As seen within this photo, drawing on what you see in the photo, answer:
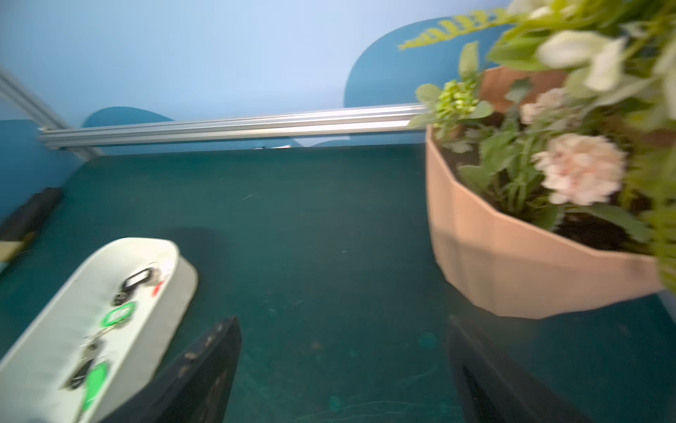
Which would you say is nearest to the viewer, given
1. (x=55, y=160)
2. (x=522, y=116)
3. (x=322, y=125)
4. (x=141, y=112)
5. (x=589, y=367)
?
(x=522, y=116)

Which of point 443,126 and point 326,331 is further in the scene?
point 326,331

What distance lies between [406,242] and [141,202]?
575 millimetres

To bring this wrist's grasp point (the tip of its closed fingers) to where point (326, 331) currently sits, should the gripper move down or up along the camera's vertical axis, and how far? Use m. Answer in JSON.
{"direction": "down", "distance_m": 0.096}

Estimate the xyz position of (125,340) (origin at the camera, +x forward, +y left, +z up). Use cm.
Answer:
(33.7, 30.1, -17.8)

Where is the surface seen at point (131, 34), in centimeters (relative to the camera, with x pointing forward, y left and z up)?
(41.1, 35.7, 27.8)

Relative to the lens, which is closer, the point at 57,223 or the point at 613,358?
the point at 613,358

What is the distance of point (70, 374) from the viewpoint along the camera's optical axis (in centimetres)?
32.7

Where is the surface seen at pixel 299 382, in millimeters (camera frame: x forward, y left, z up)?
(270, 42, -187)

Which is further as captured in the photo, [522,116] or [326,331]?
[326,331]

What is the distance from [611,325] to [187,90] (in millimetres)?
709

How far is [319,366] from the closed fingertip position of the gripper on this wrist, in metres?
0.22

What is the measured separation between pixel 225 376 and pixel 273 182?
42.3cm

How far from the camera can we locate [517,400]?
0.06m

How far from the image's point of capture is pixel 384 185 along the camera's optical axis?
427mm

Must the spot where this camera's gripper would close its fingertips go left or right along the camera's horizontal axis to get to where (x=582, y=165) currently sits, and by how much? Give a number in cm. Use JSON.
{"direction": "right", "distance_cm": 14.1}

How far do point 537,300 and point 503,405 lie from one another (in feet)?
0.59

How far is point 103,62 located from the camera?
464 millimetres

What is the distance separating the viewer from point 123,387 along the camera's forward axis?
26.6 cm

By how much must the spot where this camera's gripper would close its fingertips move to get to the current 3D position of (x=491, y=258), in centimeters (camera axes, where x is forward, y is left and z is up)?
(8.9, -12.0, 1.3)

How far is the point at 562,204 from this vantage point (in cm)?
15.4

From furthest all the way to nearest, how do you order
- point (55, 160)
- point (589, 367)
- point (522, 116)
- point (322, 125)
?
point (55, 160)
point (322, 125)
point (589, 367)
point (522, 116)

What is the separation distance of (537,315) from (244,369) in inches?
12.88

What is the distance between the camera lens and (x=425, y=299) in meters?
0.30

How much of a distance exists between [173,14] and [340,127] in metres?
0.31

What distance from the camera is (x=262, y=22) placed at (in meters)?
0.36

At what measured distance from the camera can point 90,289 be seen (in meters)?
0.36
